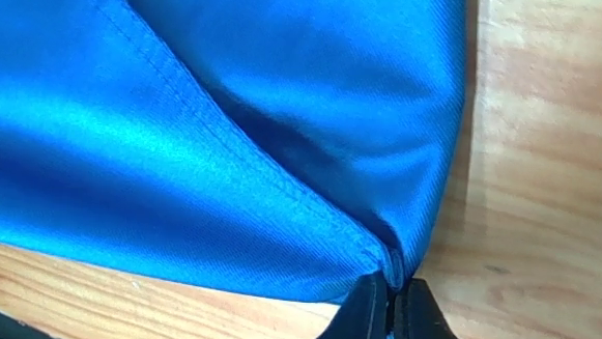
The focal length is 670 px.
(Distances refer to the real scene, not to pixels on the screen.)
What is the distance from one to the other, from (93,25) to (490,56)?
0.338ft

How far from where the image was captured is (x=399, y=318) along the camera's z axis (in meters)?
0.113

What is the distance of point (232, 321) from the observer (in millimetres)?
198

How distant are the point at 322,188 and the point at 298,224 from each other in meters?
0.012

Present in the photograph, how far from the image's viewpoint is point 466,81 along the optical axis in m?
0.133

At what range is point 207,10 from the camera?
0.522 ft

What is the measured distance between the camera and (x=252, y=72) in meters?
0.155

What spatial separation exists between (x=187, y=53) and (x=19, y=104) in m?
0.063

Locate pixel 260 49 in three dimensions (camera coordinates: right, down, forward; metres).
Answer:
(-0.008, -0.027, 0.153)

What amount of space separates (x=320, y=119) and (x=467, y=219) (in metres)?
0.039

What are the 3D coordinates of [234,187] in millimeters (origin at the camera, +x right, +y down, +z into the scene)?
(-16, 5, 167)

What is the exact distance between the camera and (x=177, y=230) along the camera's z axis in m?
0.177

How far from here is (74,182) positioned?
0.196 meters

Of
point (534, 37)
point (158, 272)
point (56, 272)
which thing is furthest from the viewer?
point (56, 272)

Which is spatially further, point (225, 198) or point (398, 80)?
point (225, 198)

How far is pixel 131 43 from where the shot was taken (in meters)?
0.174

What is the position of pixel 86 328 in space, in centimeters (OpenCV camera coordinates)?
(-7.4, 5.6, 24.0)

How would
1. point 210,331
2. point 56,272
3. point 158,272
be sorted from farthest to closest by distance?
1. point 56,272
2. point 210,331
3. point 158,272

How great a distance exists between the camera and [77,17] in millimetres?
182

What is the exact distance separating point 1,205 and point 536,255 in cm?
15.2

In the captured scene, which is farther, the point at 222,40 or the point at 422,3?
the point at 222,40

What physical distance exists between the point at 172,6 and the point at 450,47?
0.070 meters

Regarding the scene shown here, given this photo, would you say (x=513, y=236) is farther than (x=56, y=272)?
No
